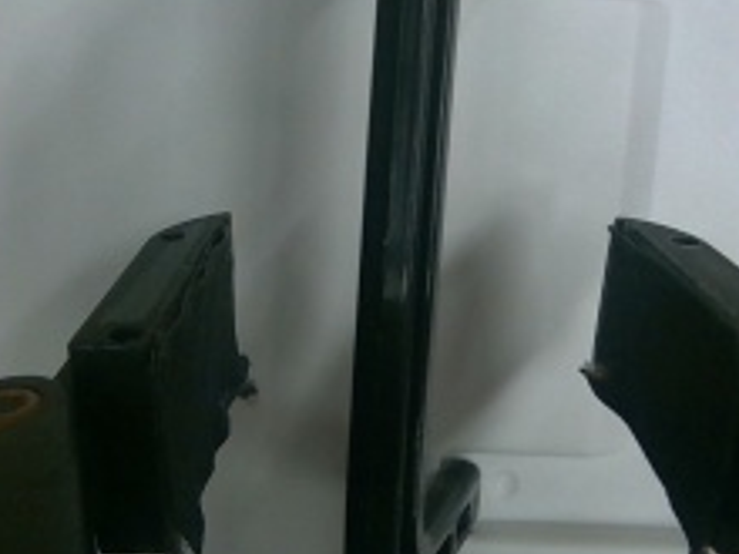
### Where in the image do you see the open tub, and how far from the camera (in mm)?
Not visible

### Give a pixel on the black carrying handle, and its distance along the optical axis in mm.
<404, 250>, 67 millimetres

